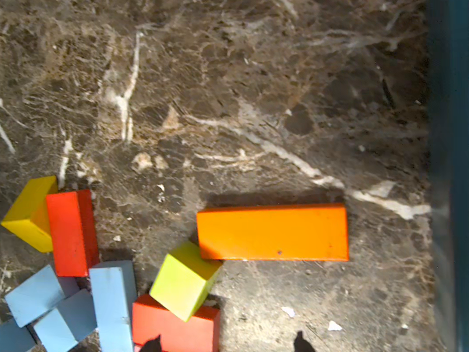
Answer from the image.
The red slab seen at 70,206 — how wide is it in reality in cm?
~3.3 cm
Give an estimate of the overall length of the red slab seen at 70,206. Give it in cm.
~5.9 cm
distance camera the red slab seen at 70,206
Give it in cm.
~21.8 cm
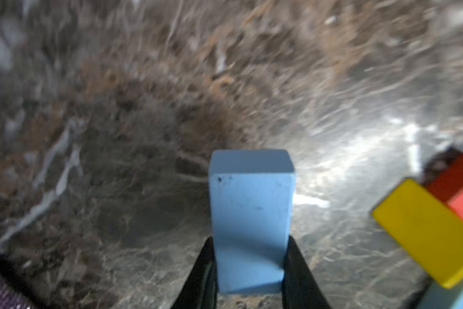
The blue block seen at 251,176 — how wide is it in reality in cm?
~2.7 cm
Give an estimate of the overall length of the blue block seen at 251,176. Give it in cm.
~5.9 cm
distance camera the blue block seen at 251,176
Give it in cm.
~6.3 cm
